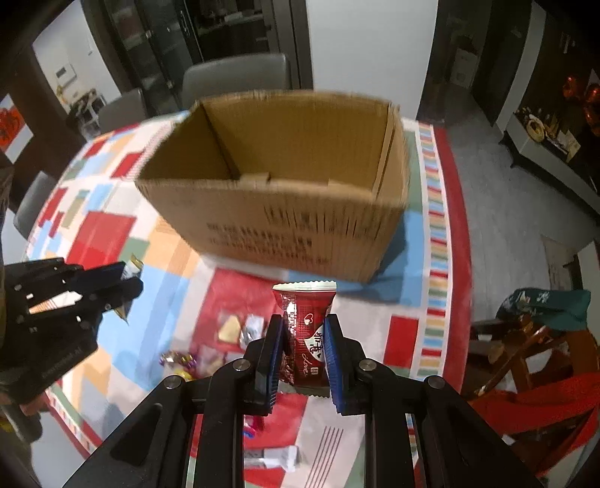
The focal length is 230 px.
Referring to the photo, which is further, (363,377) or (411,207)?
(411,207)

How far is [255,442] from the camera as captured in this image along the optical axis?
20.2 centimetres

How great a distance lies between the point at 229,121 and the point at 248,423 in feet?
1.18

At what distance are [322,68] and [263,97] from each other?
1.09 m

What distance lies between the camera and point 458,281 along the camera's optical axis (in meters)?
0.25

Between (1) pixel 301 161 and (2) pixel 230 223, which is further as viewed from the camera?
(1) pixel 301 161

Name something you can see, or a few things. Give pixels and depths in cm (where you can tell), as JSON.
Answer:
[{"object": "dark red snack packet", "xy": [306, 330], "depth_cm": 11.2}, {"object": "green cloth", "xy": [543, 307]}, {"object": "box", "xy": [284, 225], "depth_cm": 17.7}]

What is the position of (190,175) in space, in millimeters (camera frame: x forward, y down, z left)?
(253, -104, 142)

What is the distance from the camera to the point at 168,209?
0.637 feet

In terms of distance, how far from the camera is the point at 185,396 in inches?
2.37

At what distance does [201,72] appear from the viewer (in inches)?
18.36

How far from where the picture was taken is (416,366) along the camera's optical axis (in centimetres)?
22.3

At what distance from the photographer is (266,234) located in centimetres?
19.9

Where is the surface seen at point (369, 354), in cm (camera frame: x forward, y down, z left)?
(23.6, 10.7, -7.3)

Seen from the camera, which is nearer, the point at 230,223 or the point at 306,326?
the point at 306,326

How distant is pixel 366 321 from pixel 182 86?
2.619 feet

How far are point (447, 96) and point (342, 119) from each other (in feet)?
9.01

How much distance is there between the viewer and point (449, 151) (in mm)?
355
